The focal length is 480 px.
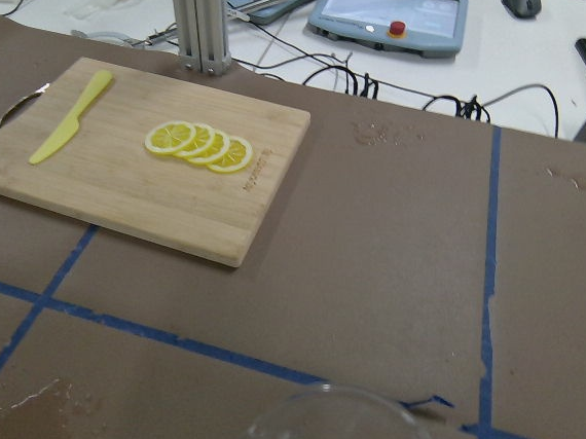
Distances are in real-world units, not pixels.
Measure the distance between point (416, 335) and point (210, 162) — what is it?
27.6cm

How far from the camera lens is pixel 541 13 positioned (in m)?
1.030

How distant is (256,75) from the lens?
2.146 ft

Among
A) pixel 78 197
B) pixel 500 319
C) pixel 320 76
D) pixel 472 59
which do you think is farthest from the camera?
pixel 472 59

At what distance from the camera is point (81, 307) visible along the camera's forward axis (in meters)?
0.428

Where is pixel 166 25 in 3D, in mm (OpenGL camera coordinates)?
(-249, 382, -930)

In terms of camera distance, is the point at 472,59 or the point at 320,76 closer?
the point at 320,76

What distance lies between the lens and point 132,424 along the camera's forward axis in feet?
1.204

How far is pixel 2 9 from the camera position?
3.092 ft

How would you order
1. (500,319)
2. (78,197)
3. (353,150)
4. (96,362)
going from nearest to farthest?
(96,362)
(500,319)
(78,197)
(353,150)

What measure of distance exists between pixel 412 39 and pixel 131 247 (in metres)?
0.668

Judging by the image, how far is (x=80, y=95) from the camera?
1.931 feet

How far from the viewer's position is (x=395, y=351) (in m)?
0.417

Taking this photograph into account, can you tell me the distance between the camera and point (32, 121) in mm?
556

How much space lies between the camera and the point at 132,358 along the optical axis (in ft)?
1.313

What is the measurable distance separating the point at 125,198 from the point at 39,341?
0.158 metres

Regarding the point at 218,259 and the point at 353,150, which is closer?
the point at 218,259

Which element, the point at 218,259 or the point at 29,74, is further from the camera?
the point at 29,74

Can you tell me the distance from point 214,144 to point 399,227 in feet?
0.731

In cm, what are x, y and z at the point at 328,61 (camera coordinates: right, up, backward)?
(6.5, 29.1, -87.3)

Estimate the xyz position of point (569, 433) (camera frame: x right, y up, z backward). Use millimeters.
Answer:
(220, -171, -380)

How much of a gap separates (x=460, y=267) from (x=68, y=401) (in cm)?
37.2

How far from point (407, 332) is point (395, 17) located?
71.3cm
